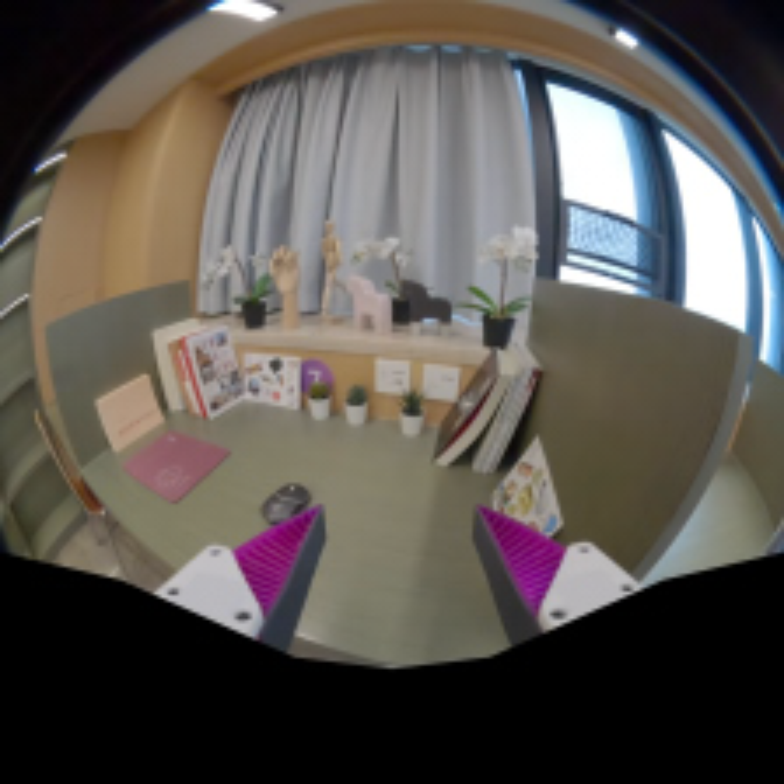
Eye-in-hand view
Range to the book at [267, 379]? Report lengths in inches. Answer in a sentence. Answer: The photo places the book at [267, 379] at a depth of 34.1 inches.
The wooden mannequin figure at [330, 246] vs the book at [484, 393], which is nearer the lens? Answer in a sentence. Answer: Between the wooden mannequin figure at [330, 246] and the book at [484, 393], the lens is nearest to the book.
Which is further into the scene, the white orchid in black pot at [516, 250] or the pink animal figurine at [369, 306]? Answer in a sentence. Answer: Of the two, the white orchid in black pot at [516, 250] and the pink animal figurine at [369, 306], the farther is the pink animal figurine.
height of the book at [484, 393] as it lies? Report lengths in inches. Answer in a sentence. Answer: As it sits, the book at [484, 393] is 9.2 inches tall.
